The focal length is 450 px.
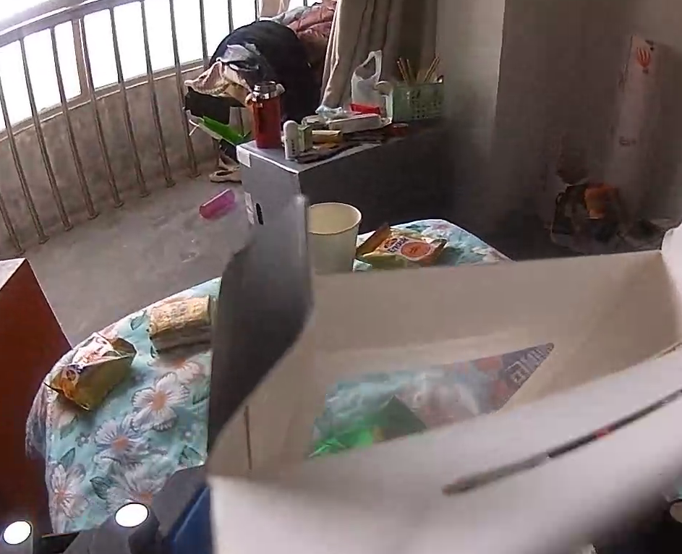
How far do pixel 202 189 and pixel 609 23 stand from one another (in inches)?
77.59

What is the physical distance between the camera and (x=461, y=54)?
132.9 centimetres

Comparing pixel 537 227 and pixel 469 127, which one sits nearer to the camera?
pixel 469 127

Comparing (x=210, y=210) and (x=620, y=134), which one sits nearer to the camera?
(x=620, y=134)

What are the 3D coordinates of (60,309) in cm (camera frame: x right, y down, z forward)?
(-106.5, 9.9, 142.6)

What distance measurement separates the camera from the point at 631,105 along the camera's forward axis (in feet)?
4.027

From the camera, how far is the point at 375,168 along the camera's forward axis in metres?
1.264

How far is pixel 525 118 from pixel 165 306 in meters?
1.407

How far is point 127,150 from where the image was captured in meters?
2.038

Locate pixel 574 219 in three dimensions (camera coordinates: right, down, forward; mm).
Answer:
(774, -206, 1336)

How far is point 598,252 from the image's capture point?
1375 mm

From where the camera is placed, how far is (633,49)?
1124mm

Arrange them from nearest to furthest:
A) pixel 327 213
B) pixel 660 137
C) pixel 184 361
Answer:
pixel 184 361 → pixel 327 213 → pixel 660 137

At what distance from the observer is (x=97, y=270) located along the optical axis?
1.613 metres

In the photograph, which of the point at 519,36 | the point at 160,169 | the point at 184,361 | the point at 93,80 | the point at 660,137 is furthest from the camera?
the point at 160,169

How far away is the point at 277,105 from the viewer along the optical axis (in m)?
1.242

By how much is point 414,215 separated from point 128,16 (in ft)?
5.521

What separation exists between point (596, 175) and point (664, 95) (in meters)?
0.449

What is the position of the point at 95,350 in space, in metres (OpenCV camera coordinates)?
(-0.285, 0.077, 0.450)

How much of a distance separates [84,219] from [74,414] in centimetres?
198.3

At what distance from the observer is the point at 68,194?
1927 millimetres

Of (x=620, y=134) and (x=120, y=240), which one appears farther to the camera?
(x=120, y=240)

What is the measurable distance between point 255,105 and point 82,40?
48.17 inches
